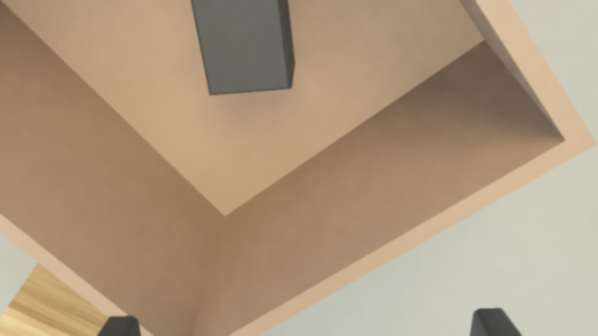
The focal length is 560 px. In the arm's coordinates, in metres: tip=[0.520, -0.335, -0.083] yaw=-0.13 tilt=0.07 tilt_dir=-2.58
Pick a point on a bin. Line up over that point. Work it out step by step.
Bin: at (261, 167)
Where the gripper would land: (307, 292)
Offset right in the picture ≈ -0.018 m
Offset up in the picture ≈ -0.003 m
Picture right, in the arm's axes = (cos(yaw), sin(yaw)) = (cos(-0.13), sin(-0.13)) = (0.992, -0.130)
Picture up, in the arm's axes = (-sin(yaw), cos(yaw)) = (0.130, 0.992)
Move = offset right * picture right + offset up * picture up = -0.018 * (0.992, -0.130) + (-0.003) * (0.130, 0.992) = (-0.018, -0.001) m
Goal = tip + move = (0.520, -0.335) + (-0.018, -0.001) = (0.502, -0.336) m
Distance to move = sqrt((-0.018)^2 + (-0.001)^2) = 0.018 m
Lined up before moving (within 0.02 m)? 0.018 < 0.02, so yes
